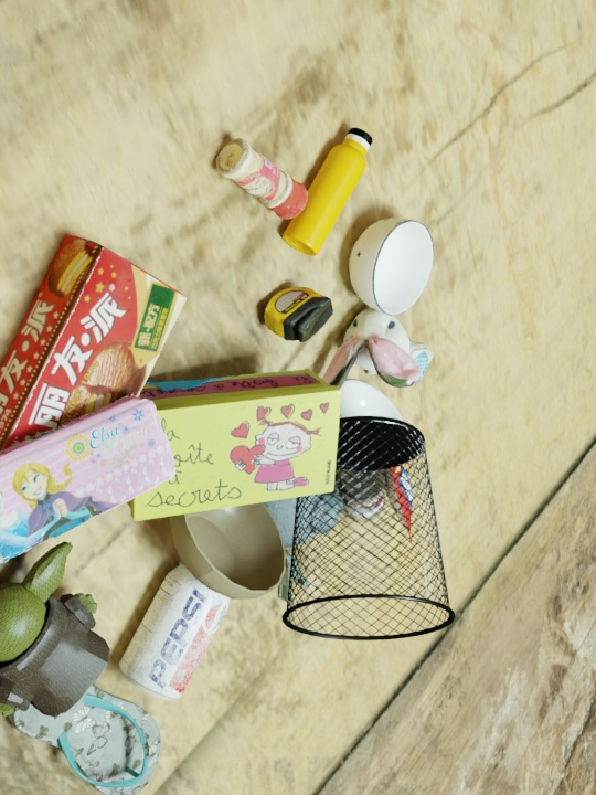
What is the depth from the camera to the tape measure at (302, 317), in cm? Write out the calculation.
Opposite edges: (262, 313), (332, 313)
Actual span across the view ≈ 7.7 cm
Span in pixels = 332 − 262 = 70 px
Focal length ≈ 1010 px
Depth = focal length × actual span ÷ span in pixels = 1010 × 7.7 ÷ 70 = 111.1 cm
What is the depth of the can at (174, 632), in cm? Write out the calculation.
Opposite edges: (201, 582), (144, 690)
Actual span across the view ≈ 13.5 cm
Span in pixels = √((201 − 144)² + (690 − 582)²) = 122 px
Depth = focal length × actual span ÷ span in pixels = 1010 × 13.5 ÷ 122 = 111.8 cm
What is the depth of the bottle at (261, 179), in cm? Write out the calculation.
Opposite edges: (219, 148), (304, 210)
Actual span across the view ≈ 10.5 cm
Span in pixels = √((304 − 219)² + (210 − 148)²) = 105 px
Depth = focal length × actual span ÷ span in pixels = 1010 × 10.5 ÷ 105 = 101.0 cm
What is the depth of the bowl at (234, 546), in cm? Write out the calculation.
Opposite edges: (175, 549), (283, 549)
Actual span across the view ≈ 11.8 cm
Span in pixels = 283 − 175 = 108 px
Depth = focal length × actual span ÷ span in pixels = 1010 × 11.8 ÷ 108 = 110.4 cm
